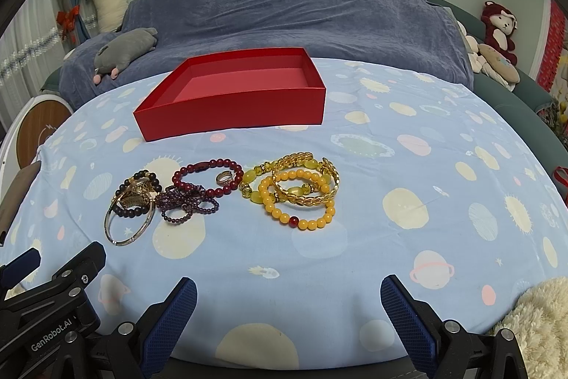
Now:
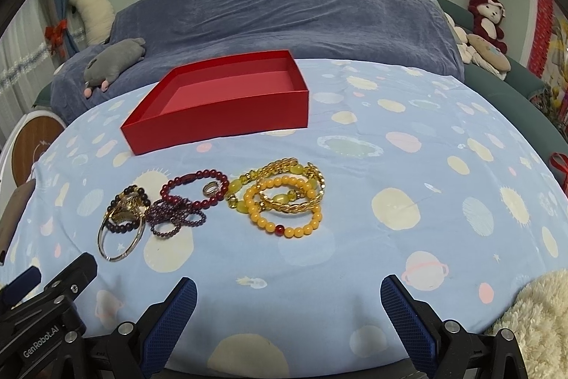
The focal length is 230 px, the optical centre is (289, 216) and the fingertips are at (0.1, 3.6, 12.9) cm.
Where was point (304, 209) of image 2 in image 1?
[318, 203]
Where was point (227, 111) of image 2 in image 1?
[243, 102]
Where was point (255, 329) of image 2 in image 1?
[266, 319]
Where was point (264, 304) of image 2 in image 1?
[274, 295]
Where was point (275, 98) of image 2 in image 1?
[290, 93]
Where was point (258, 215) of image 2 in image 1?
[272, 206]
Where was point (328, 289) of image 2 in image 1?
[339, 283]
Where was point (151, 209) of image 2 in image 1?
[162, 195]
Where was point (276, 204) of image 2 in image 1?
[291, 196]
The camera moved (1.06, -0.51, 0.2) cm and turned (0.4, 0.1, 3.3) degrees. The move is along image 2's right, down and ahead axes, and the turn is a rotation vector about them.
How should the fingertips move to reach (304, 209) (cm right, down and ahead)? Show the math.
Same point in image 1: (318, 203)
Lens distortion: small
Without the rotation = (318, 203) rotated by (-0.4, -0.1, -3.3) degrees = (317, 203)
Disparity in x = 317 − 304 = 13 px
Pixels from centre = 317 − 289 = 28 px
Depth = (focal length × move right − pixels from centre × move ahead) / disparity = (230 × 1.06 − 28 × 0.2) / 13 = (243.8 − 5.6) / 13 = 238.2 / 13 = 18.3 cm
Right of the camera = (x − centre x) × depth / focal length = (304 − 289) × 18.3 / 230 = 1.2 cm
Down from the camera = (y − centre y) × depth / focal length = (209 − 216) × 18.3 / 230 = -0.6 cm
From the fingertips = (right, down, depth) − fingertips = (1.2, -0.6, 18.3) − (0.1, 3.6, 12.9) = (1.1, -4.2, 5.4) cm
Would closing now pinch that exact spot? no
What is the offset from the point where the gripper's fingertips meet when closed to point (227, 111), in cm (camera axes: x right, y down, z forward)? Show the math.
Same point in image 1: (243, 102)
Lens distortion: too large to triangulate
Depth ≈ 23.3 cm
Right of the camera ≈ -7.0 cm
Down from the camera ≈ -11.9 cm
From the fingertips = (right, down, depth) − fingertips = (-7.0, -11.9, 23.3) − (0.1, 3.6, 12.9) = (-7.1, -15.5, 10.4) cm
Would closing now pinch that exact spot? no
